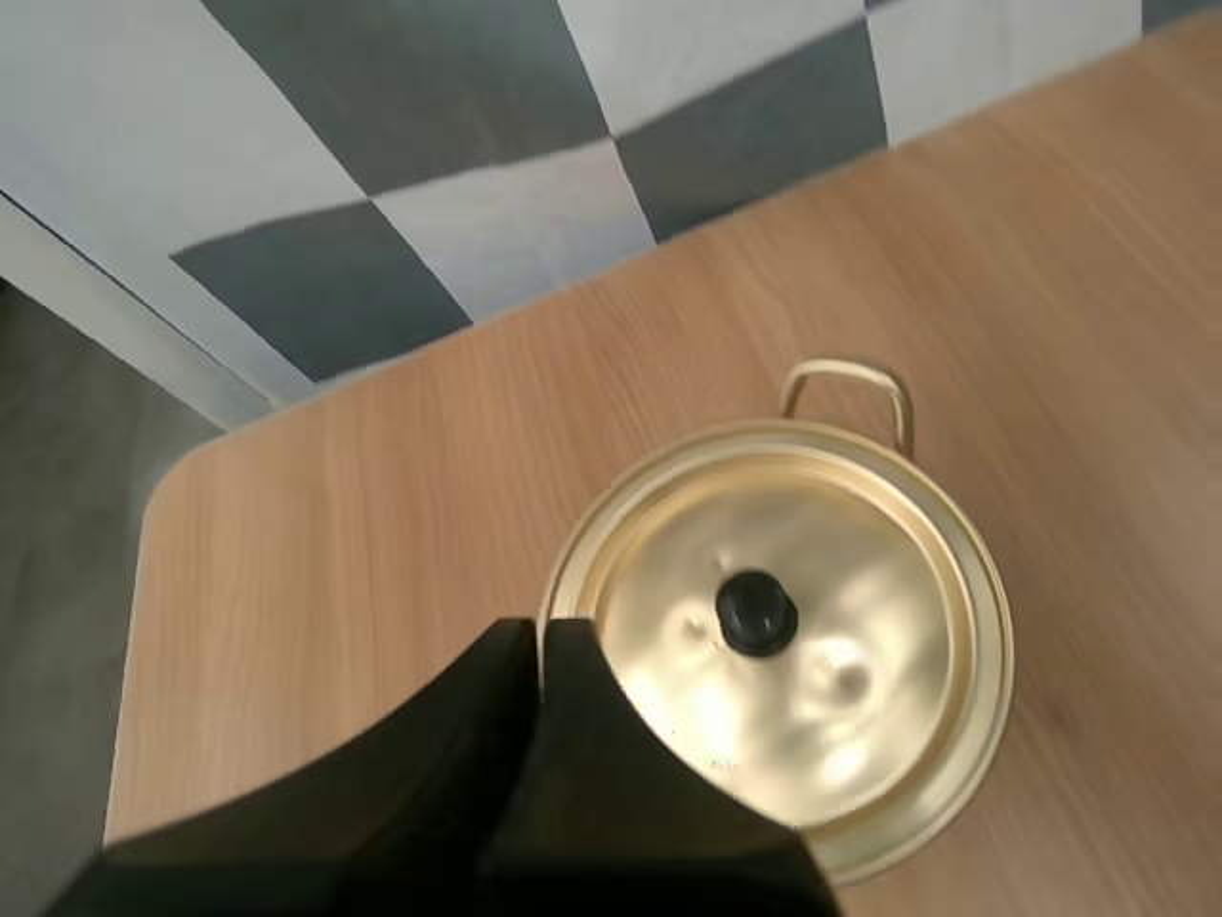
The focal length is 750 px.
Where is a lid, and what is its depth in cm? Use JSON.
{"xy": [795, 602], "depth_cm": 27.1}
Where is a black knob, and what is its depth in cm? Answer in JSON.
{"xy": [757, 616], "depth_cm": 24.8}
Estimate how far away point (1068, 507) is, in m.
0.326
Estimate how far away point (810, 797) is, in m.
0.242
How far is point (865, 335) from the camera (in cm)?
40.1
